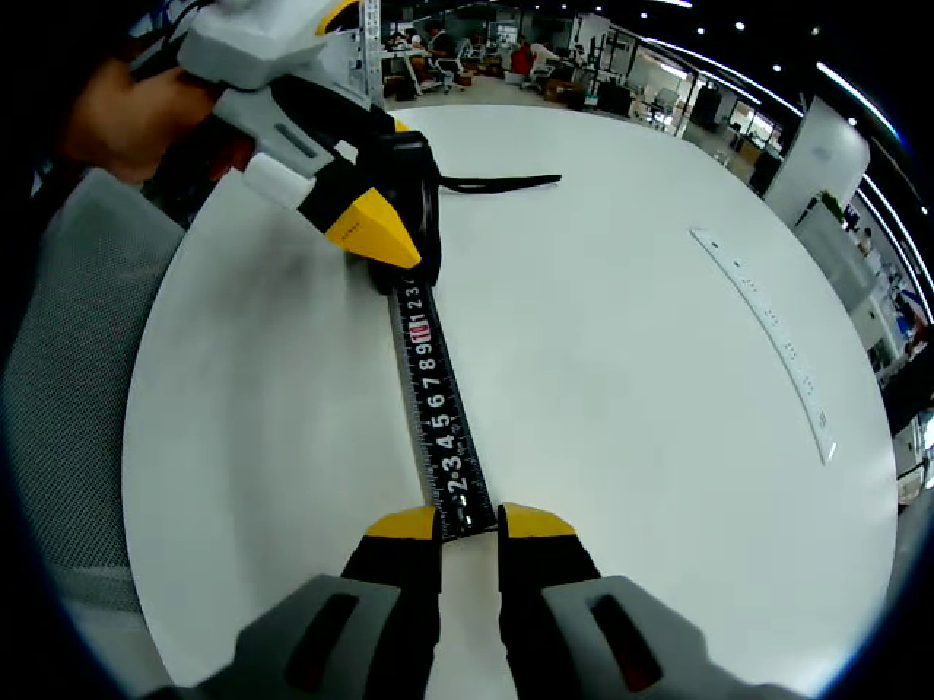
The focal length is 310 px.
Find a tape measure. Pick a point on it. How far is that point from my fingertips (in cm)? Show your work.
Where the fingertips would meet: at (480, 503), depth ≈ 12.5 cm
Tape measure: at (453, 474), depth ≈ 12.0 cm
Ahead = object depth − fingertip depth = 12.0 − 12.5 = -0.5 cm
Right of the fingertips ≈ -1.2 cm
Down from the fingertips ≈ -1.6 cm
Distance = √(ahead² + right² + down²) = √((-0.5)² + (-1.2)² + (-1.6)²) = 2.1 cm
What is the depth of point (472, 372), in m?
0.16
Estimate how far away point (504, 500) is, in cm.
12.8
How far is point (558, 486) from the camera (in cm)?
13.2
